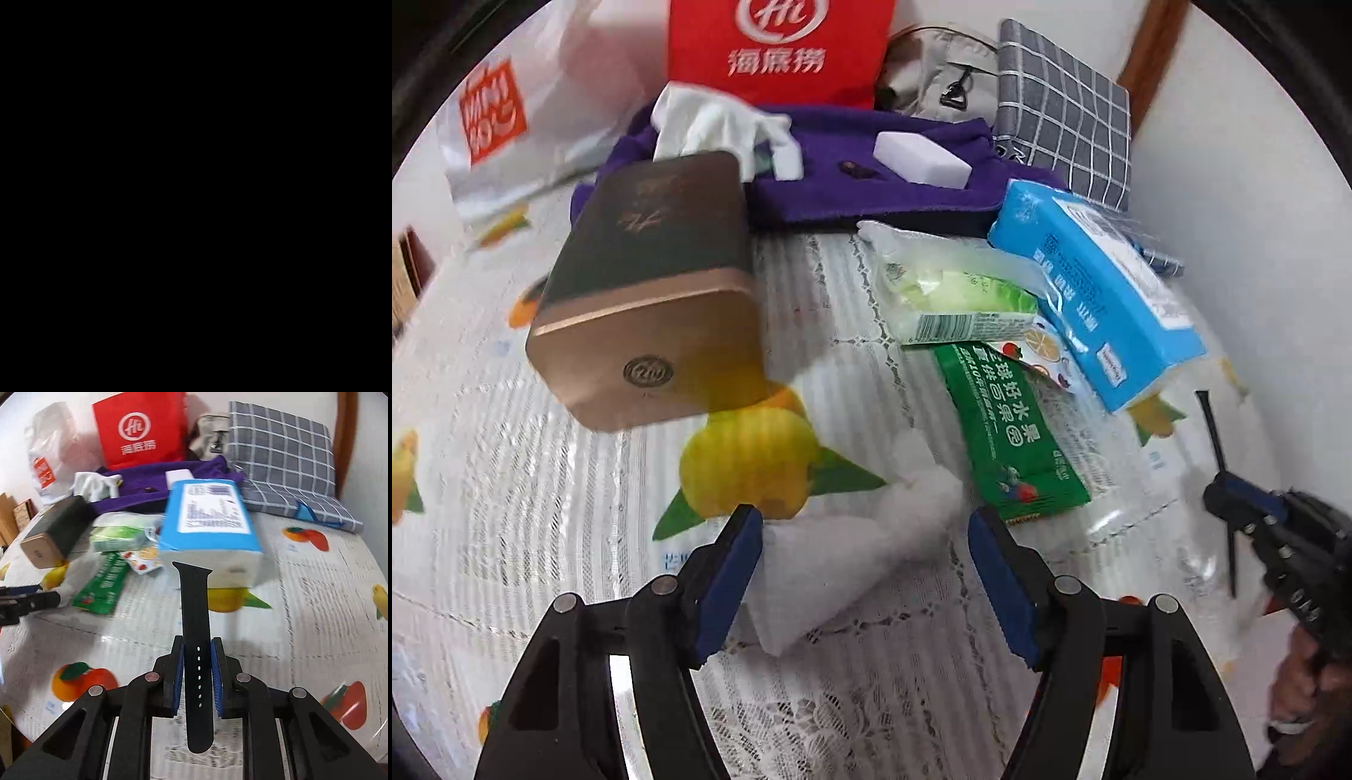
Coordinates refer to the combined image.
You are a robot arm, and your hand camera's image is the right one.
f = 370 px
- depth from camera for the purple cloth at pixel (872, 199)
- 19.2 cm
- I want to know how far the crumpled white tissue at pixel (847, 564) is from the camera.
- 10.8 cm
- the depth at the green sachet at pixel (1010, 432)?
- 15.6 cm
